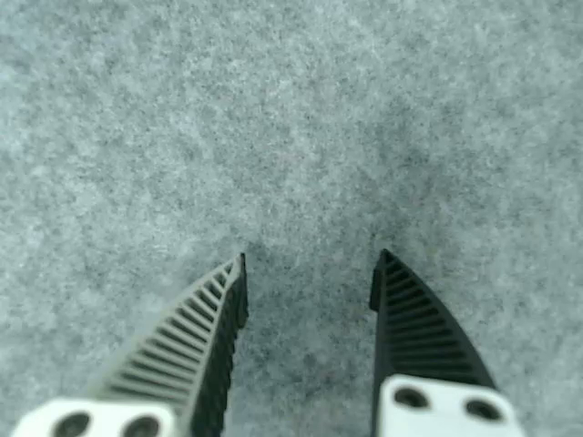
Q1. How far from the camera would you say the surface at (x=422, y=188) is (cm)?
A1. Around 12.7cm.

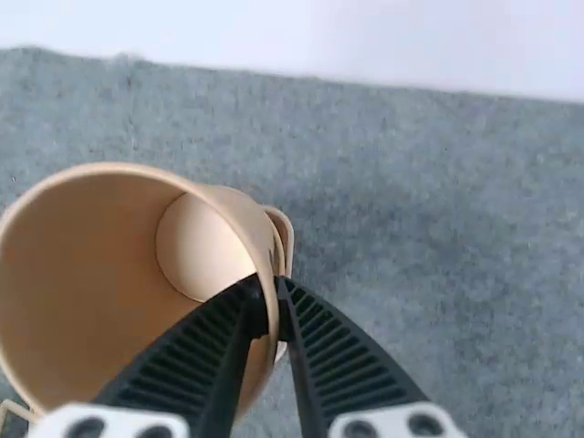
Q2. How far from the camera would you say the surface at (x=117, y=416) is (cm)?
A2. Around 7.5cm.

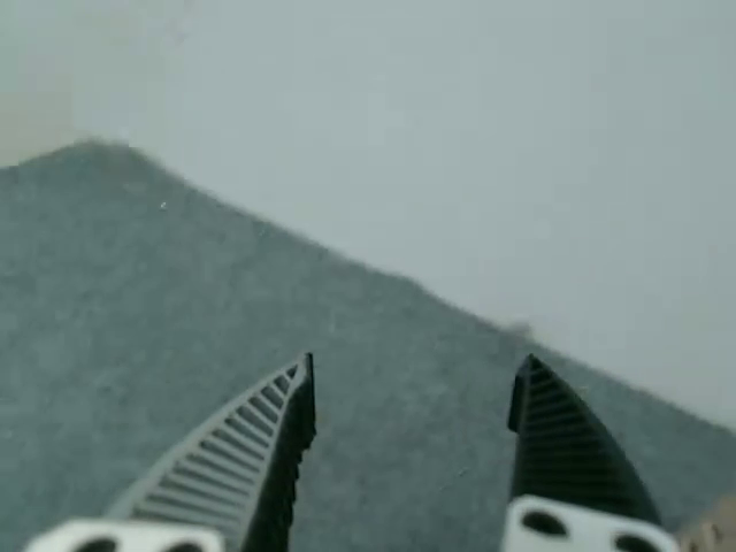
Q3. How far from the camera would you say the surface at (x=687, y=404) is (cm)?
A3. Around 46.9cm.

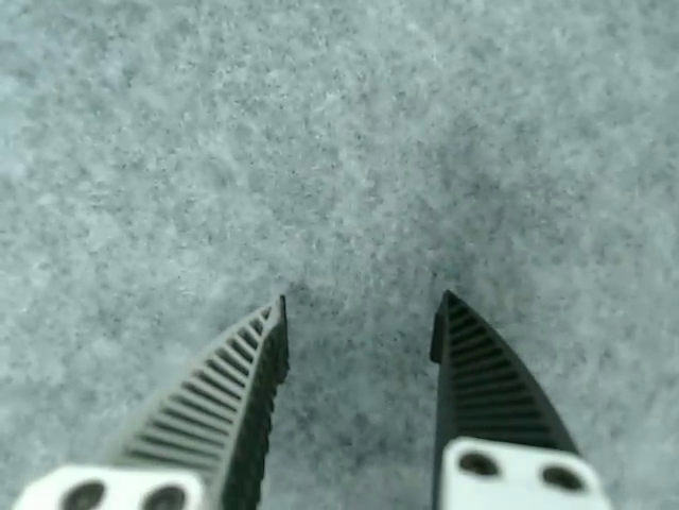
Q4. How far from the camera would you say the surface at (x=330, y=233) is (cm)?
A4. Around 11.9cm.

